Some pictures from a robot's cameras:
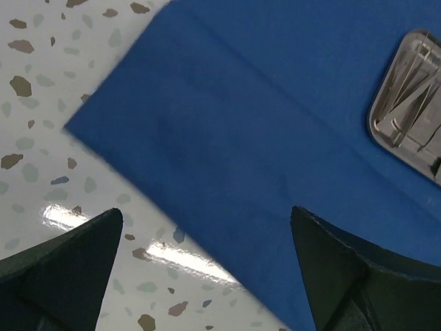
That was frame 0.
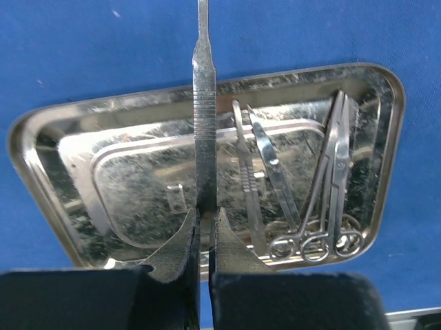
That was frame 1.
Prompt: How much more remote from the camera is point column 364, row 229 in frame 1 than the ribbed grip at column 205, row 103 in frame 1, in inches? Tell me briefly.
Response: My estimate is 4.0 inches.

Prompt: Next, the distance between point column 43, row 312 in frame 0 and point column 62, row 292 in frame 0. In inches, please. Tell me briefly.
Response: roughly 0.4 inches

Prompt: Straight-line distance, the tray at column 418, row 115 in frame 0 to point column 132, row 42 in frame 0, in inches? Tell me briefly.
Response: Roughly 14.4 inches in a straight line.

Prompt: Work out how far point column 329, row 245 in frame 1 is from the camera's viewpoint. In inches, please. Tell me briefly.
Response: That's 8.8 inches.

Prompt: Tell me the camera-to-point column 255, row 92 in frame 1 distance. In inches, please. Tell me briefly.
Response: About 6.4 inches.

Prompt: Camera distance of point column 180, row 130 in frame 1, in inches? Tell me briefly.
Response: 6.8 inches, roughly.

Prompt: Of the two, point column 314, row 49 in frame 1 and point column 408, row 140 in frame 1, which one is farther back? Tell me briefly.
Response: Point column 408, row 140 in frame 1 is further away.

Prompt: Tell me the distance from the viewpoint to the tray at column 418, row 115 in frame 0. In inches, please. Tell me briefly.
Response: Roughly 14.7 inches from the viewpoint.

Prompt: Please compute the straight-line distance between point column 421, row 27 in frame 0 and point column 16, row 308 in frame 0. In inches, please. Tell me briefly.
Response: It's about 19.4 inches.

